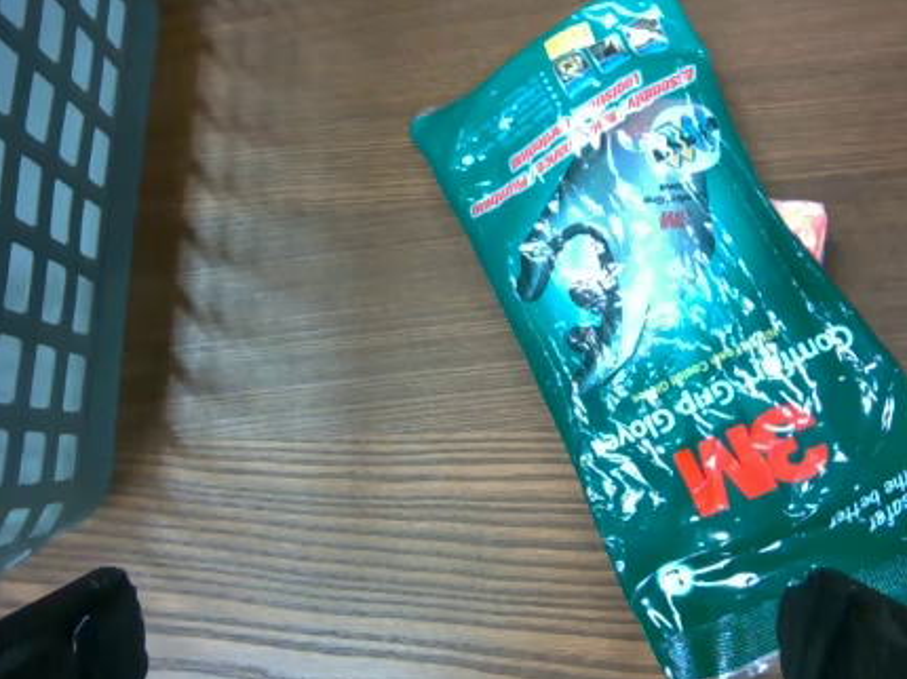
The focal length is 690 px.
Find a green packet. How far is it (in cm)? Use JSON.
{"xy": [768, 464], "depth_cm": 27.2}
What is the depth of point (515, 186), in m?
0.322
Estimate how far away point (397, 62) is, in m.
0.369
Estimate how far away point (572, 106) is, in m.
0.311
